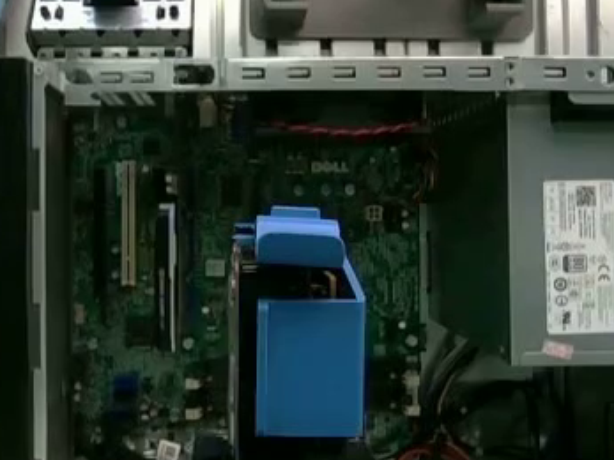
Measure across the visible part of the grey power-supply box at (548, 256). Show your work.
Actual size ≈ 13.4 cm
Edge pixels: (548, 98), (548, 363)
Apparent size = 363 − 98 = 265 px
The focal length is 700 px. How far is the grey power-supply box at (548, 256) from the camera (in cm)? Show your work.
Depth = focal length × actual size / apparent size = 700 × 13.4 / 265 = 35.4 cm
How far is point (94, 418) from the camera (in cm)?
48.2
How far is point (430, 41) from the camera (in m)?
0.515
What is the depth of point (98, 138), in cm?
48.9
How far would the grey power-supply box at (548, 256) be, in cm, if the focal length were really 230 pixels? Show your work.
Depth = focal length × actual size / apparent size = 230 × 13.4 / 265 = 11.6 cm
